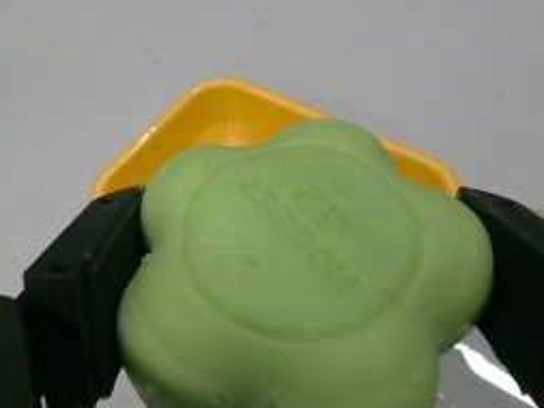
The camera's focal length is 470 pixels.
### Compute the norm of the vector from the spot at pixel x=330, y=147 to the spot at pixel x=476, y=232. (in centimeters) A rough figure will do.
My estimate is 3 centimetres.

### Distance of the spot at pixel x=108, y=104 relative to the spot at pixel x=287, y=228 in centimeters? A rough figure will do.
About 23 centimetres.

### How far apart are the spot at pixel x=502, y=301 and the spot at pixel x=351, y=147 in real space, point to point in centimeters? A rough figure will do.
Just about 4 centimetres.

